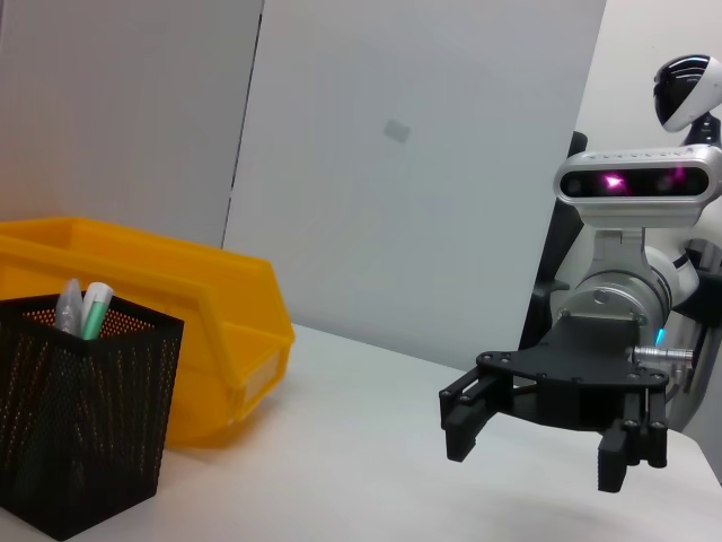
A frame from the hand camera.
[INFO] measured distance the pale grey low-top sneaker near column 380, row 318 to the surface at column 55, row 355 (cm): Not in frame
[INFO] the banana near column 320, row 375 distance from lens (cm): Not in view
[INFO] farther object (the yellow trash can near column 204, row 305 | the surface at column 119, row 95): surface at column 119, row 95
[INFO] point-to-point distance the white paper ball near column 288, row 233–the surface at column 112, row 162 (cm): Not found
